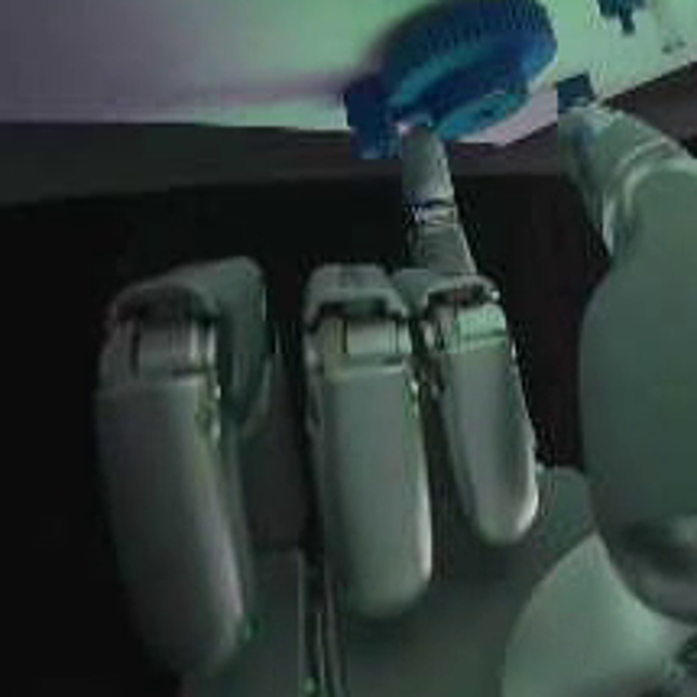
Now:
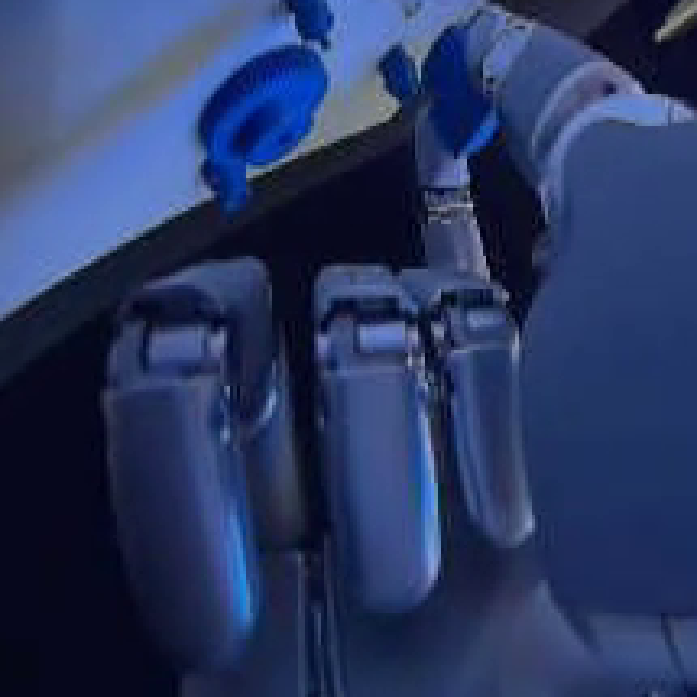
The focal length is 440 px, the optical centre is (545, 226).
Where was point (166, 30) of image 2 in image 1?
out of view
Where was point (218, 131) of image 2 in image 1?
[429, 54]
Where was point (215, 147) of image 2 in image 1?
[407, 73]
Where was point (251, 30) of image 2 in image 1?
out of view
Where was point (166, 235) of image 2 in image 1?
[241, 151]
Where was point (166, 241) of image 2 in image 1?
[234, 159]
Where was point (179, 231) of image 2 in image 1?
[255, 155]
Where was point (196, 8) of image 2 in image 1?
out of view
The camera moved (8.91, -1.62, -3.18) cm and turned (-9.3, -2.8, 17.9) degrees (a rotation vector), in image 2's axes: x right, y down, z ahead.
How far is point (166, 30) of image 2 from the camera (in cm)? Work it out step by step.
In image 1: out of view, so can't triangulate
Depth by eye ~ 9.8 cm
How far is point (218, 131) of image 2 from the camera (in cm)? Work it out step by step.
In image 1: (429, 54)
Lens distortion: too large to triangulate
Depth by eye ~ 14.5 cm
